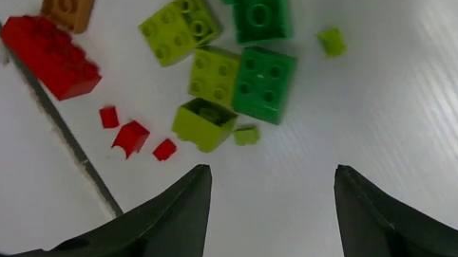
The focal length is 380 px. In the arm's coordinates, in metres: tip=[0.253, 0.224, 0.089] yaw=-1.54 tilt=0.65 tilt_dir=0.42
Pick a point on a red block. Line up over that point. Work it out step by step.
Red block: pixel (42, 46)
Spot straight below the gripper: (317, 112)
Gap right in the picture: about -0.189 m
Gap up in the picture: about 0.043 m
Picture right, in the arm's axes = (cos(yaw), sin(yaw)) = (cos(-1.54), sin(-1.54)) = (0.031, -1.000)
Picture up, in the arm's axes = (-sin(yaw), cos(yaw)) = (1.000, 0.031)
Move = gap right * picture right + gap up * picture up = -0.189 * (0.031, -1.000) + 0.043 * (1.000, 0.031) = (0.037, 0.190) m
New position = tip + move = (0.253, 0.224) + (0.037, 0.190) = (0.290, 0.414) m
Distance to move = sqrt(0.037^2 + 0.190^2) = 0.194 m
Lined up before moving (within 0.02 m)? 0.194 >= 0.02, so no
